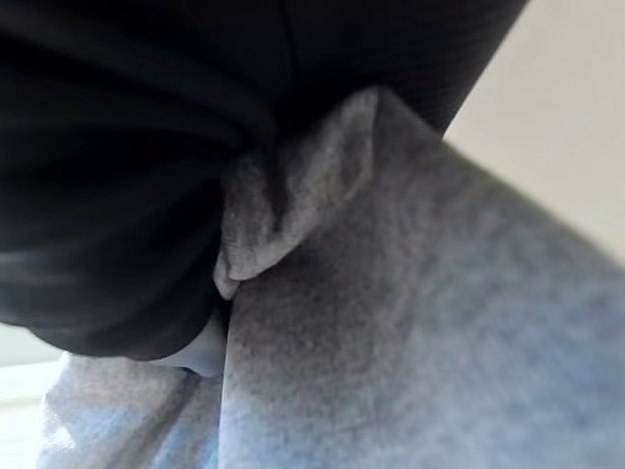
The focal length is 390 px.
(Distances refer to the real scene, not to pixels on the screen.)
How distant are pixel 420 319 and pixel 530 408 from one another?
2.3 centimetres

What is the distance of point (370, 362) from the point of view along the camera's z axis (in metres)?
0.080

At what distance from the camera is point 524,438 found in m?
0.061

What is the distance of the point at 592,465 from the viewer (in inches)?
2.13

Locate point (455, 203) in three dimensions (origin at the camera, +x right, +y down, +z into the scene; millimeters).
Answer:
(27, -6, 78)

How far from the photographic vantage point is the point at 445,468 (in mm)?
66

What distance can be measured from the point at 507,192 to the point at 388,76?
1.29 inches

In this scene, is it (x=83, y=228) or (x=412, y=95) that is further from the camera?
(x=412, y=95)

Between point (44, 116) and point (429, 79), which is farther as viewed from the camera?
point (429, 79)

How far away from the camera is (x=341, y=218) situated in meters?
0.092

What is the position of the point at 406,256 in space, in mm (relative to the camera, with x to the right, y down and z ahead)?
(19, 5, 82)

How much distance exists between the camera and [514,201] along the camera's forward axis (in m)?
0.072

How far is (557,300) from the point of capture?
0.065 metres

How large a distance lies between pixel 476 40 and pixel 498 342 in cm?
5.7

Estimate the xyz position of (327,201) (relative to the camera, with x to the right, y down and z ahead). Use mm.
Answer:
(3, -7, 90)

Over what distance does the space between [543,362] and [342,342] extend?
36mm

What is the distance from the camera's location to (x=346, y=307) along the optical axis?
8.7 cm

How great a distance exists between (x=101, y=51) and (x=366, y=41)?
4.5 cm

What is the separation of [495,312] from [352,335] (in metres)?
0.028

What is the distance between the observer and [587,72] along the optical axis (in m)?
0.470

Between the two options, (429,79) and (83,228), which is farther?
(429,79)
